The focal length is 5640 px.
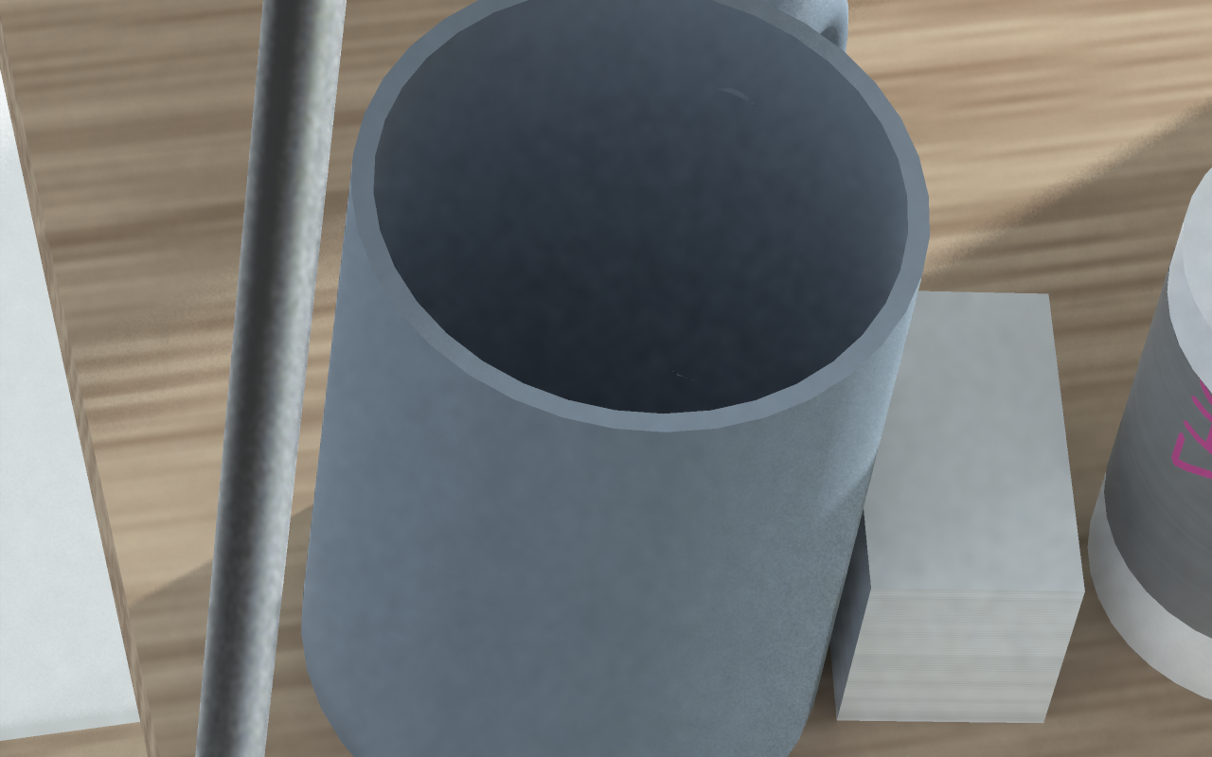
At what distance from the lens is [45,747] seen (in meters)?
1.138

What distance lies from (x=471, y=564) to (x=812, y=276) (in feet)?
0.244

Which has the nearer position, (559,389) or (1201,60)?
(559,389)

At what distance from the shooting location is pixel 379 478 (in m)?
0.783

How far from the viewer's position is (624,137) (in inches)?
32.15

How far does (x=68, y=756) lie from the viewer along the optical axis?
3.730 ft

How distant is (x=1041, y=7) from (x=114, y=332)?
0.169 meters

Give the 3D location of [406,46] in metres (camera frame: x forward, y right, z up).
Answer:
(0.919, -0.032, 0.054)

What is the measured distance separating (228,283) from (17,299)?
0.337 metres

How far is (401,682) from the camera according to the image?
81.2cm

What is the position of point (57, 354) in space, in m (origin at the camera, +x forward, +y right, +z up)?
(1.210, -0.118, 0.005)

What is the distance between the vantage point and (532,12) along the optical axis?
0.789 meters

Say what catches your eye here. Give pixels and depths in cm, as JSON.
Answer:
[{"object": "mug", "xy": [617, 286], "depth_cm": 84.5}]

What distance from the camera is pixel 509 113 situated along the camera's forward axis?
0.806 m

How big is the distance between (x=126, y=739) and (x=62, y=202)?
268mm

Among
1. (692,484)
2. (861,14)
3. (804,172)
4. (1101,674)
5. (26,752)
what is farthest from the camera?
(26,752)

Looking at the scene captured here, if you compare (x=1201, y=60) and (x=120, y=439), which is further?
(x=1201, y=60)

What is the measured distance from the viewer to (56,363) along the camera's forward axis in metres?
1.209
